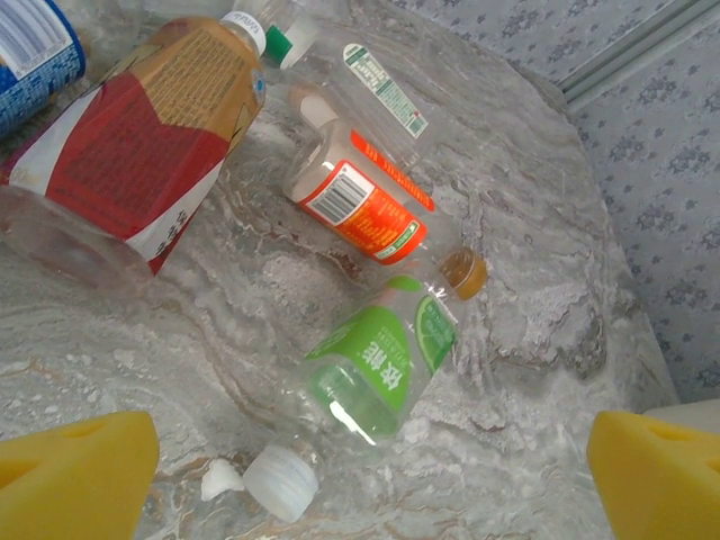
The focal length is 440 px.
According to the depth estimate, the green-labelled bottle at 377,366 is 8.8 inches from the camera.
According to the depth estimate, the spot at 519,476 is 13.3 inches from the camera.
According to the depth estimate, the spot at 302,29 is 12.0 inches from the camera.
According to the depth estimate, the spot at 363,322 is 9.3 inches from the camera.
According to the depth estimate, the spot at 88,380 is 7.8 inches from the camera.
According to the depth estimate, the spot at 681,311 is 24.2 inches from the camera.
